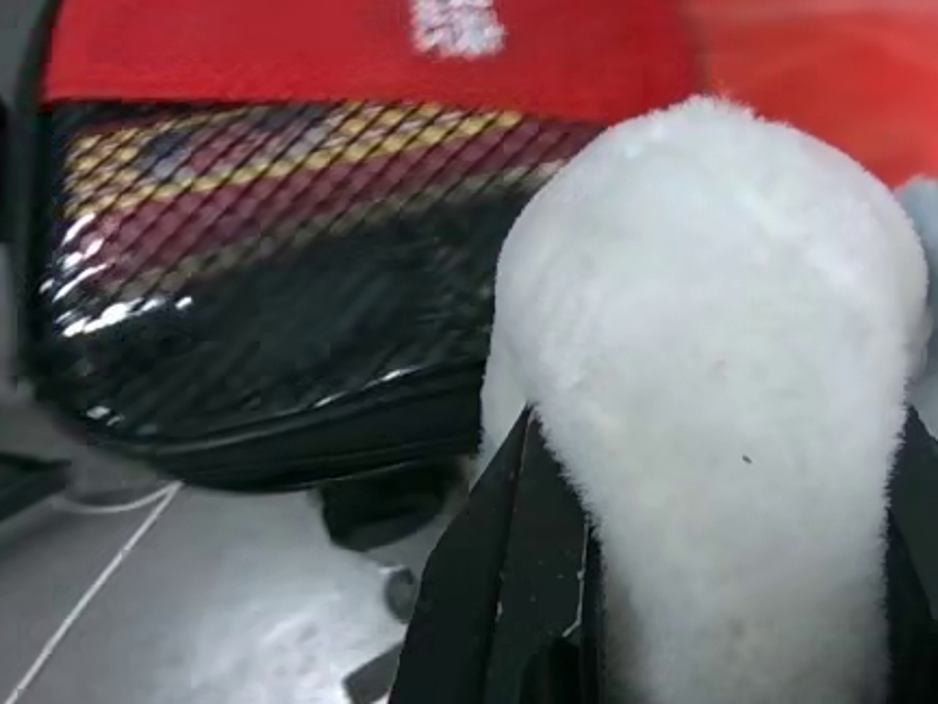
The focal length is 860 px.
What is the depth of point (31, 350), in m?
0.140
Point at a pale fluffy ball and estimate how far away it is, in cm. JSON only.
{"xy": [706, 374], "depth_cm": 6.8}
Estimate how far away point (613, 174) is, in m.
0.079
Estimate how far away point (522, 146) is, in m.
0.149
